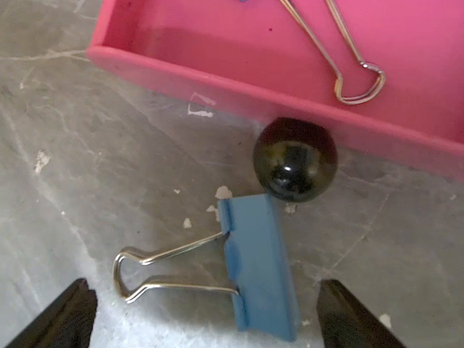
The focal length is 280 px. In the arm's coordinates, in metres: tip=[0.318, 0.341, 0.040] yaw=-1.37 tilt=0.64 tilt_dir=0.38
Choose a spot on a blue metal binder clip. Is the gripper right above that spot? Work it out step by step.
Blue metal binder clip: at (260, 287)
Where the gripper would land: (212, 266)
Error right in the picture ≈ 0.021 m
Error up in the picture ≈ -0.005 m
Picture right, in the arm's axes = (cos(yaw), sin(yaw)) = (cos(-1.37), sin(-1.37)) = (0.199, -0.980)
Picture up, in the arm's axes = (-sin(yaw), cos(yaw)) = (0.980, 0.199)
Move = error right × picture right + error up × picture up = 0.021 × (0.199, -0.980) + (-0.005) × (0.980, 0.199) = (-0.001, -0.022) m
New position = tip + move = (0.318, 0.341) + (-0.001, -0.022) = (0.317, 0.319) m
Distance to move = √((-0.001)² + (-0.022)²) = 0.022 m
Lined up (within 0.02 m)? 0.022 ≥ 0.02, so no
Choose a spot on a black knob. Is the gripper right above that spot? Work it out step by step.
Black knob: at (296, 158)
Where the gripper would land: (212, 266)
Error right in the picture ≈ 0.033 m
Error up in the picture ≈ 0.042 m
Picture right, in the arm's axes = (cos(yaw), sin(yaw)) = (cos(-1.37), sin(-1.37)) = (0.199, -0.980)
Picture up, in the arm's axes = (-sin(yaw), cos(yaw)) = (0.980, 0.199)
Move = error right × picture right + error up × picture up = 0.033 × (0.199, -0.980) + 0.042 × (0.980, 0.199) = (0.048, -0.024) m
New position = tip + move = (0.318, 0.341) + (0.048, -0.024) = (0.366, 0.317) m
Distance to move = √(0.048² + (-0.024)²) = 0.054 m
Lined up (within 0.02 m)? 0.054 ≥ 0.02, so no
